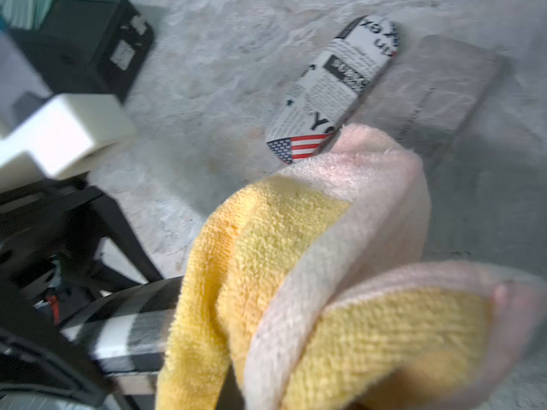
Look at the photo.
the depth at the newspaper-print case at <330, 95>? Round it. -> 10 inches.
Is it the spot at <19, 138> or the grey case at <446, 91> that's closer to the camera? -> The spot at <19, 138>.
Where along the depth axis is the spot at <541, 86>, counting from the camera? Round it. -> 9 inches.
